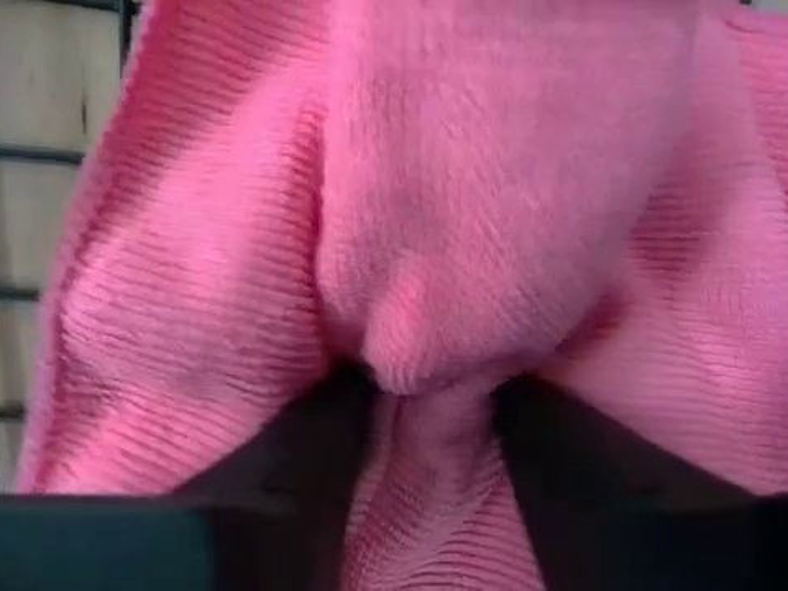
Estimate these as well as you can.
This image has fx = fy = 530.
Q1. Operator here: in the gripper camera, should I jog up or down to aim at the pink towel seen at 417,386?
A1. Up.

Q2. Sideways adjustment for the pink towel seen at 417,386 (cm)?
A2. 0.5 centimetres to the left.

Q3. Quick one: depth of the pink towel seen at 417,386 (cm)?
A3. About 9.0 centimetres.

